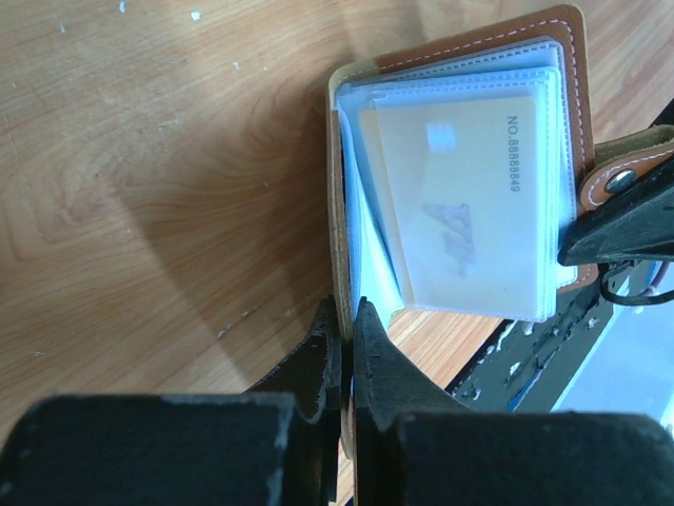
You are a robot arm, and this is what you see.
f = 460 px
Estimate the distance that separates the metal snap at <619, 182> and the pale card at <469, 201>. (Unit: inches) roughly 1.9 in
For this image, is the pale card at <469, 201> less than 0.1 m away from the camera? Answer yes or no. no
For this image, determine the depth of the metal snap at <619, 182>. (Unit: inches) roughly 5.5 in
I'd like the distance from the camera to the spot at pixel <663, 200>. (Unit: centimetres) roughly 13.5 cm
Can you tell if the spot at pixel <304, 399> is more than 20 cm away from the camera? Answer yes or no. no
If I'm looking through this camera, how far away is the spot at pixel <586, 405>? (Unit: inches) roughly 16.2 in
